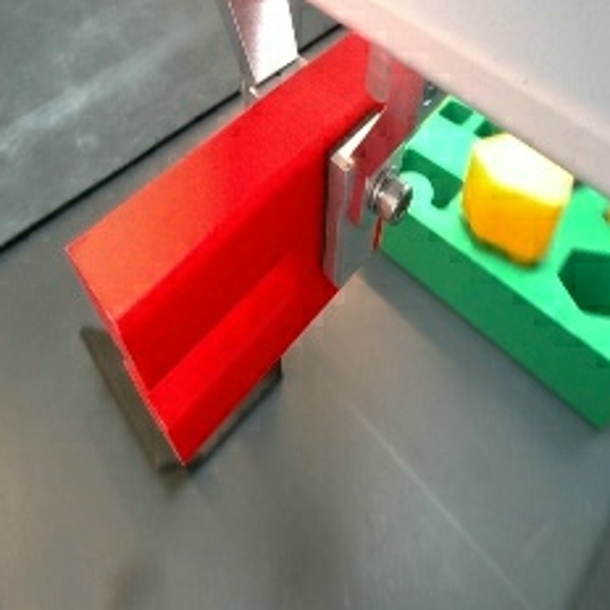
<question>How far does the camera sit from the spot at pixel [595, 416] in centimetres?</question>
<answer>29.0 cm</answer>
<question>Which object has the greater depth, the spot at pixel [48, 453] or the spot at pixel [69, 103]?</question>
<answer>the spot at pixel [69, 103]</answer>
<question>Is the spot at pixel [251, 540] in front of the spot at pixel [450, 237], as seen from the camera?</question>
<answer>yep</answer>
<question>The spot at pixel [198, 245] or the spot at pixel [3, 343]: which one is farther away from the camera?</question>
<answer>the spot at pixel [3, 343]</answer>
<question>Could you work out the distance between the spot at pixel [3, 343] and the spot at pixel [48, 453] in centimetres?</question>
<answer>11.0 cm</answer>
